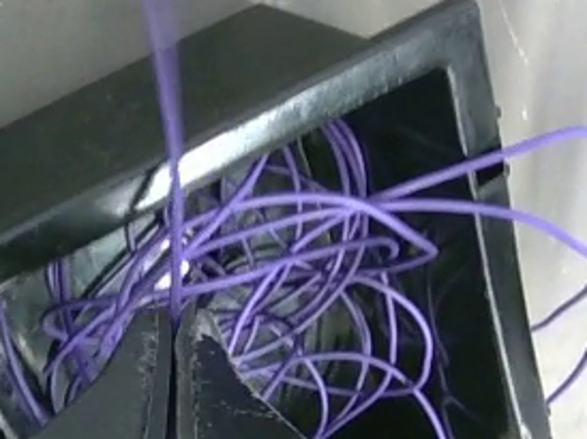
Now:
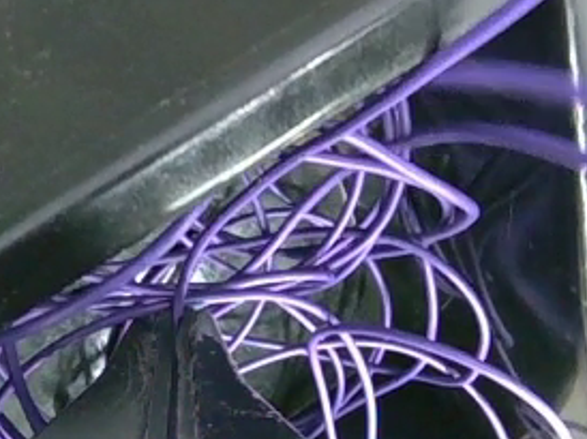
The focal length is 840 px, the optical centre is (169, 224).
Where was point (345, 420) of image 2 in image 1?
out of view
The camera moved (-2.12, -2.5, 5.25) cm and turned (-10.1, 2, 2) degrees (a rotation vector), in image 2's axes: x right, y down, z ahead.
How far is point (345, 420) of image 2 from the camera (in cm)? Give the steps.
In image 1: out of view, so can't triangulate
Estimated depth ~ 21.4 cm
